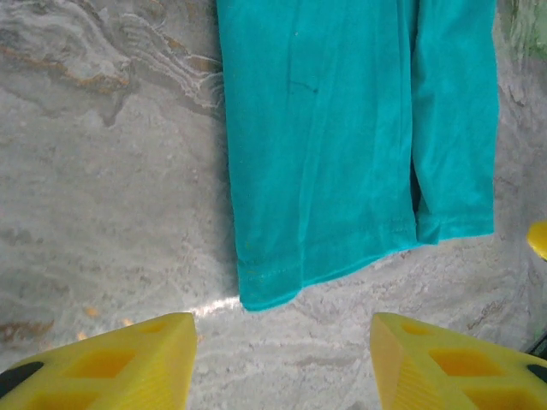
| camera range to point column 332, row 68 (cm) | 15.5 |
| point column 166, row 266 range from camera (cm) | 12.5 |
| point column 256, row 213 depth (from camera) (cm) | 13.5 |
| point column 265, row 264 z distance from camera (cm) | 13.5 |
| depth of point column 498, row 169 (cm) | 28.6 |
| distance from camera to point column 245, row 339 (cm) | 14.9 |
